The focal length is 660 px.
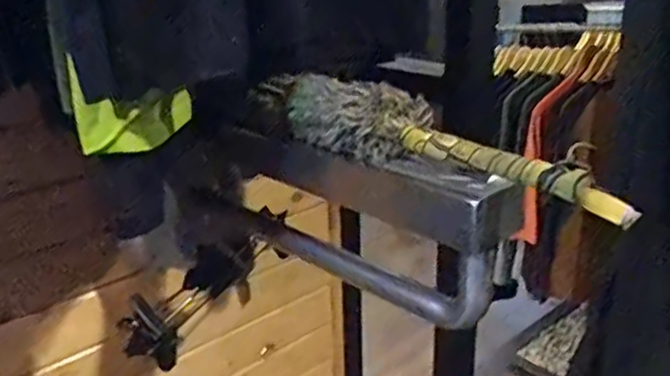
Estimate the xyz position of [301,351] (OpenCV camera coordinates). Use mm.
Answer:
(-56, 274, 1112)

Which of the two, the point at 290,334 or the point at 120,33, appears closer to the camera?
the point at 120,33

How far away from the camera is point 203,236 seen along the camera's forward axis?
0.744 m

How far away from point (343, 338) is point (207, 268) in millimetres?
455

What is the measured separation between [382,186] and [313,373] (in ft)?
2.353

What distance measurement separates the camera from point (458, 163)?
0.459 m

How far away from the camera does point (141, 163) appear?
569mm

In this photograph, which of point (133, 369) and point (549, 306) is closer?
point (133, 369)

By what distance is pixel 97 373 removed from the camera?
0.844 meters

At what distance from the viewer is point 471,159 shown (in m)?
0.453

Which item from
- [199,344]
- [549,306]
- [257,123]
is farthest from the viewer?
[549,306]

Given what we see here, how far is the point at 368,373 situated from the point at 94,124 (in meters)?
1.750

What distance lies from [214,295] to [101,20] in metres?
0.406

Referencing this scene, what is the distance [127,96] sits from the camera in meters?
0.499

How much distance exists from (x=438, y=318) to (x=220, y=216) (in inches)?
12.05

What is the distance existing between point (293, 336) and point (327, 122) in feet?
2.140

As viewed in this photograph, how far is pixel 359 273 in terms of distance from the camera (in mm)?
574

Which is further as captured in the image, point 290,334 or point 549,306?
point 549,306

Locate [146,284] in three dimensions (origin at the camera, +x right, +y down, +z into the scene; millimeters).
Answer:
(-228, 118, 804)

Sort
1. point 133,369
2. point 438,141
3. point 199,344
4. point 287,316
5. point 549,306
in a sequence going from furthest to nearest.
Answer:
point 549,306, point 287,316, point 199,344, point 133,369, point 438,141

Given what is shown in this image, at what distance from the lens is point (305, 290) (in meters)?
1.087

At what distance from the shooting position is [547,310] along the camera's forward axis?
2.370 m

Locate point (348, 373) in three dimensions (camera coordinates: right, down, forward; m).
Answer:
(0.024, 0.335, 1.194)
